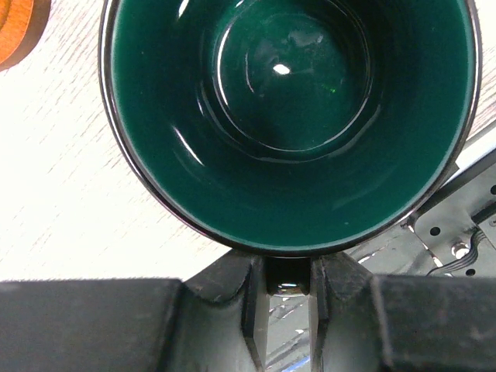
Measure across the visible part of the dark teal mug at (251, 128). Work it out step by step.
True size ≈ 10.3 cm
Endpoints: (112, 128), (469, 128)
Apparent size = 469 - 112 = 357 px
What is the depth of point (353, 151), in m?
0.144
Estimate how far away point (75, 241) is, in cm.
21.6
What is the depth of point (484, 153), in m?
0.190
